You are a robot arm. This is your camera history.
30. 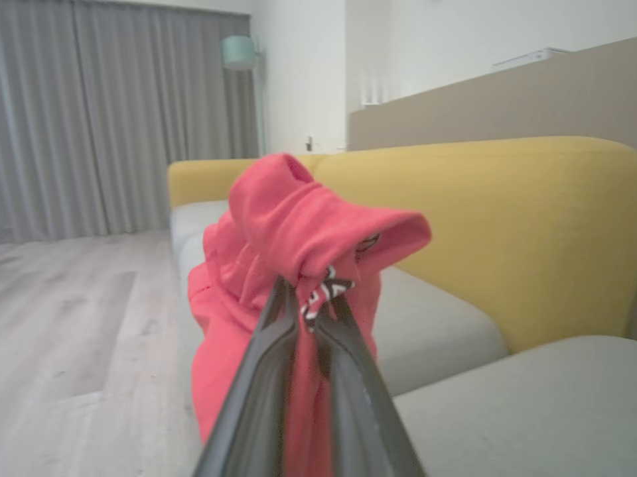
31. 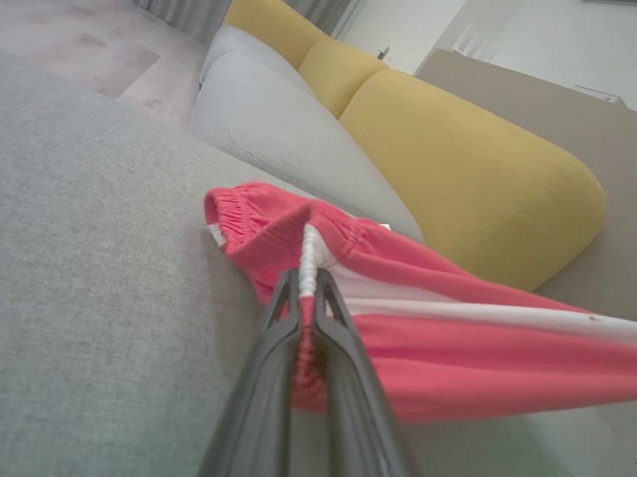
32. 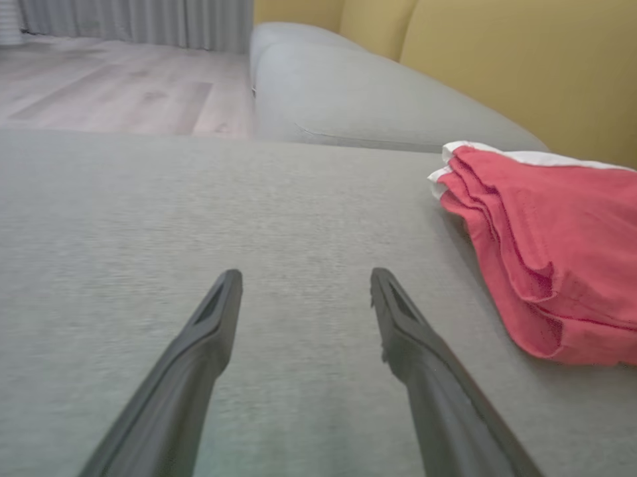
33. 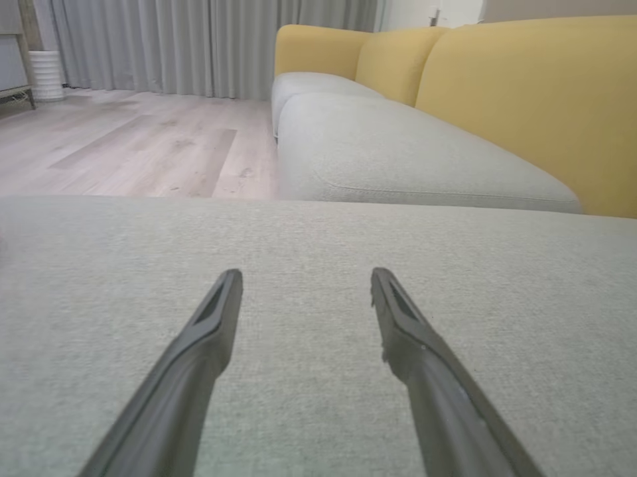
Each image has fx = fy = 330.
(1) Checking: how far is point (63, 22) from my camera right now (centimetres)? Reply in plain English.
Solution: Depth: 287 centimeters.
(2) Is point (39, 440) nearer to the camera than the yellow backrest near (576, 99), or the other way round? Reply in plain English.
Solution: Point (39, 440) is nearer the lens.
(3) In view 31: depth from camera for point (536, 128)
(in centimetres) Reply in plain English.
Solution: I'd say 109 centimeters.
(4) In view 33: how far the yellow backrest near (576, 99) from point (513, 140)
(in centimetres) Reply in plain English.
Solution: That's roughly 18 centimeters.
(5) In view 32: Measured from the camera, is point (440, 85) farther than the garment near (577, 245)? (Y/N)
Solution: Y.
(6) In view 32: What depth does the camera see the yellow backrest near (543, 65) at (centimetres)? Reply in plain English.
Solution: 74 centimeters, roughly.
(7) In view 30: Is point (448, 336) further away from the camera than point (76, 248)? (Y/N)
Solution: N.
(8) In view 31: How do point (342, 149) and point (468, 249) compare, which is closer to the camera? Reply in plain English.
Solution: It looks like point (468, 249) is nearer.
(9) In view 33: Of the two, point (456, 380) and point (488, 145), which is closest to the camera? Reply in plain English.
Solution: I'd say point (456, 380).
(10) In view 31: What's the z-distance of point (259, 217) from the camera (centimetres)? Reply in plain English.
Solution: Estimated at 21 centimeters.
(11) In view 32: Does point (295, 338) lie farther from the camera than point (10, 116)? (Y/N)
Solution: N.
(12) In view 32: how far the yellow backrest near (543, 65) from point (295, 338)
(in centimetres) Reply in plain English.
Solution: Somewhere around 90 centimeters.
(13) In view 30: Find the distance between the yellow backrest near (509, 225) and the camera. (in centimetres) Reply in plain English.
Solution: Estimated at 65 centimeters.
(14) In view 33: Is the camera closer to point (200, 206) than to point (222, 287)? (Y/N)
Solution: N.
